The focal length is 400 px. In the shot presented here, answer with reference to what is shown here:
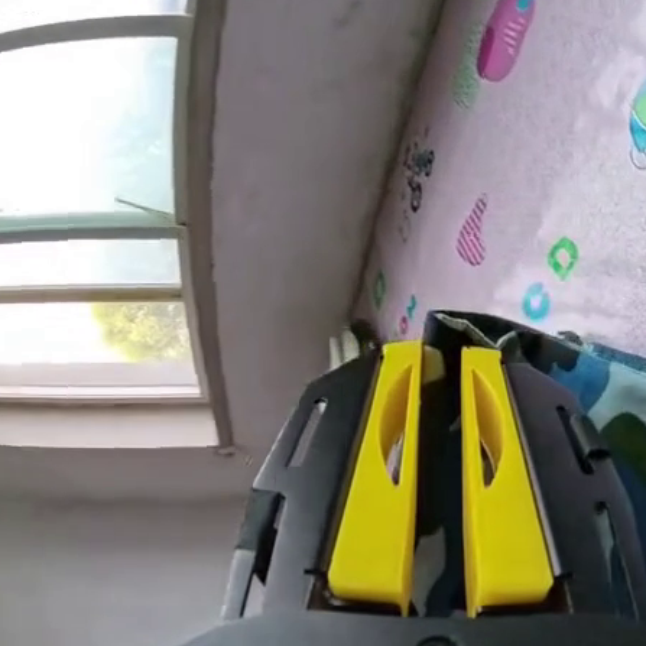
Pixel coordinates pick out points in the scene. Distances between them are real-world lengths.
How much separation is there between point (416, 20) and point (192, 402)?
1.707 meters

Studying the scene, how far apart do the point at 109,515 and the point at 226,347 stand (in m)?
1.494

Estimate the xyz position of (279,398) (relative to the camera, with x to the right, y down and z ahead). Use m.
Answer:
(-0.167, 0.275, 1.512)

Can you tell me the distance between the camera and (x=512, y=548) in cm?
5.6

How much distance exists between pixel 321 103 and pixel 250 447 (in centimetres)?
140.5

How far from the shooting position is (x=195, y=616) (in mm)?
1757

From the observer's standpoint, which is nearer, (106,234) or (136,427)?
(106,234)

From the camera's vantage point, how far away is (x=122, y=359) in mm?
1742

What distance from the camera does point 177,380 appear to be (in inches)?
73.86

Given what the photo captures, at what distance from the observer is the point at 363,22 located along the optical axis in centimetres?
69.0

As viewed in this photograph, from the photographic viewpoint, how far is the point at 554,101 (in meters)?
0.357

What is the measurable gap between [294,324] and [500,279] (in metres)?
0.856

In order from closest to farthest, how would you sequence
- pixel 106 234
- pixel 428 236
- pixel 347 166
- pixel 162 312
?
1. pixel 428 236
2. pixel 347 166
3. pixel 106 234
4. pixel 162 312

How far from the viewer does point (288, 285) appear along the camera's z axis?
3.790 ft

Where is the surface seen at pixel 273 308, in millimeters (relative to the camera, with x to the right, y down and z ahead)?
(-146, -43, 1208)

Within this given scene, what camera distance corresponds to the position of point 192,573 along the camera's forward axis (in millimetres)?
1906

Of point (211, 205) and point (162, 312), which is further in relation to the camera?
point (162, 312)
